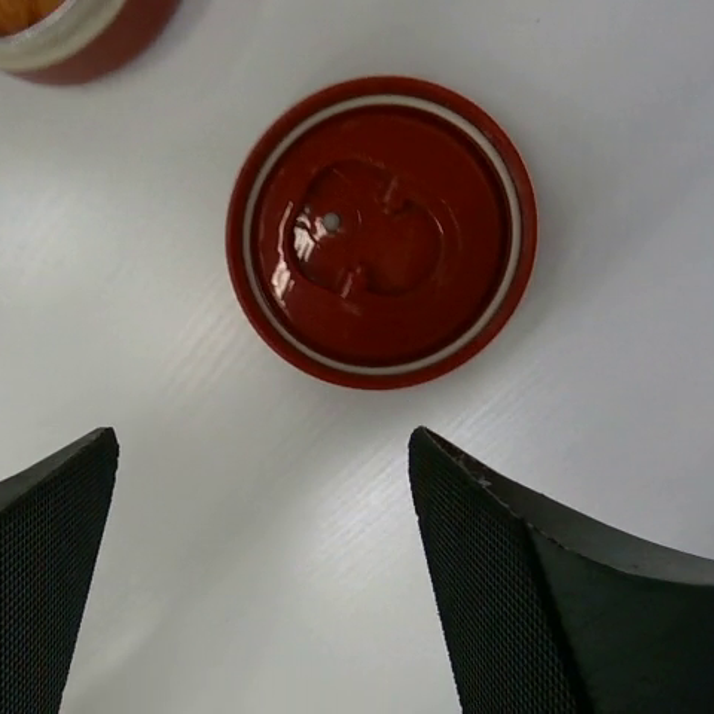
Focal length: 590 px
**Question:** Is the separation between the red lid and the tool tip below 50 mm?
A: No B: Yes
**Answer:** A

